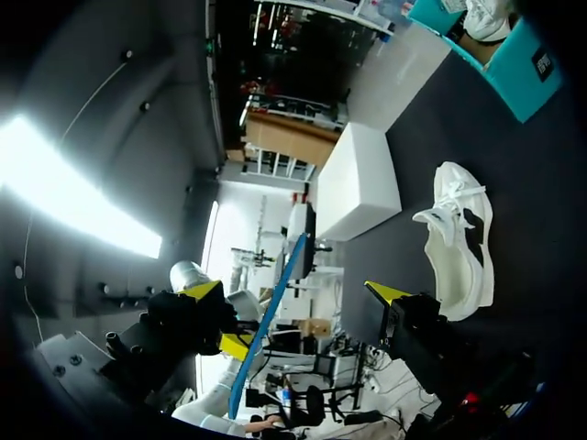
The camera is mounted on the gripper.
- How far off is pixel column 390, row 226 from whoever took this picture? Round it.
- The z-distance from the camera to pixel column 390, row 226 is 0.5m.
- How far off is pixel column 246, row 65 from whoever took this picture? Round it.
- The z-distance from the camera to pixel column 246, row 65 is 3.2m.
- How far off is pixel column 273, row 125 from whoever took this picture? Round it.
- The z-distance from the camera to pixel column 273, row 125 is 3.1m.
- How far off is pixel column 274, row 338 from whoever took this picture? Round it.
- The z-distance from the camera to pixel column 274, row 338 is 3.6m.
